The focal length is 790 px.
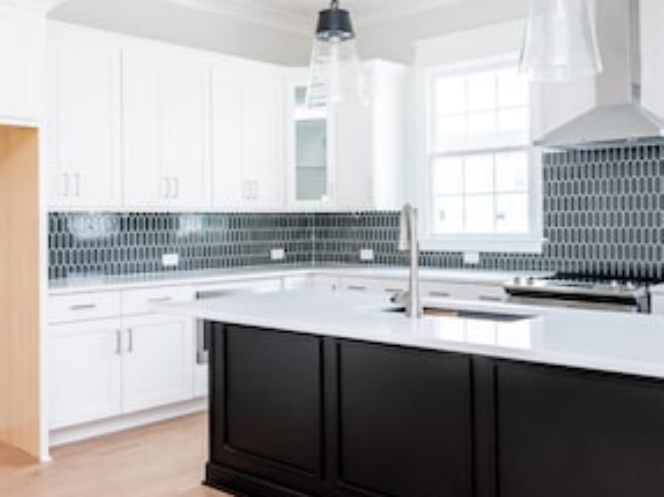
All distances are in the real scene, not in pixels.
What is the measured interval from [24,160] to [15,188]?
0.64 ft

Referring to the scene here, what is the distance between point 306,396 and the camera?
333 cm

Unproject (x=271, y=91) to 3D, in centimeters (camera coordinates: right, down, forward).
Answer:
(-45, -119, 593)

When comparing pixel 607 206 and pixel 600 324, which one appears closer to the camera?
pixel 600 324

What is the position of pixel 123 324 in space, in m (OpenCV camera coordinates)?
(-1.22, 0.45, 4.71)

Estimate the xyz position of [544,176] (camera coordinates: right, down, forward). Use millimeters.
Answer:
(1436, -485, 5229)

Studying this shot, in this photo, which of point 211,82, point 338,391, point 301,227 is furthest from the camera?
point 301,227

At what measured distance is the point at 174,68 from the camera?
5.23m

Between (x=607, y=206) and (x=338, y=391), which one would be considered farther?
(x=607, y=206)

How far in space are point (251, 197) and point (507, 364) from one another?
3.46 m

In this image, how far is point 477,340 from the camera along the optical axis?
2.52m

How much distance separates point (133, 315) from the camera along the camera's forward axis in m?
4.76

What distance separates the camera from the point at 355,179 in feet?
19.3

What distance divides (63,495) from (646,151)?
3.74m

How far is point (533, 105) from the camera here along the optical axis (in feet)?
17.1

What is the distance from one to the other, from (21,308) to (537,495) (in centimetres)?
305

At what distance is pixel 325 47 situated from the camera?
304 centimetres

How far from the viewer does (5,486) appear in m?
3.88

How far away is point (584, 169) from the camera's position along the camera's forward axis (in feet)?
16.4

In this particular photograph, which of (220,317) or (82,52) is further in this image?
(82,52)

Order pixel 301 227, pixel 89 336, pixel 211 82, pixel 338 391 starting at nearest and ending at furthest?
pixel 338 391 < pixel 89 336 < pixel 211 82 < pixel 301 227

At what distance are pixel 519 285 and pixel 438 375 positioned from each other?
1.93 m

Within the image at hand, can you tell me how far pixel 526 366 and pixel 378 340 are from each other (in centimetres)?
54
